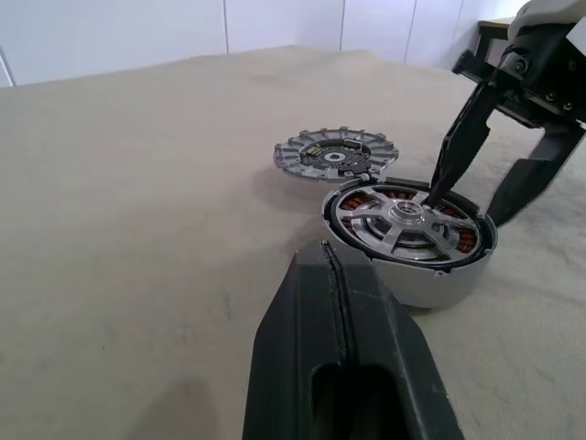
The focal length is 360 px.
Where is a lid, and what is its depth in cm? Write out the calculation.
Location: (339, 155)
Endpoints: (274, 161), (396, 148)
Size in pixels = √((396 − 274)² + (161 − 148)²) = 123 px
Actual size ≈ 10.1 cm
Distance from the camera = focal length × actual size / size in pixels = 360 × 10.1 / 123 = 29.6 cm
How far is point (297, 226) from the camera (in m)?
0.246
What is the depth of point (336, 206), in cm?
20.7
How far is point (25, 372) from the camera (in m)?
0.152
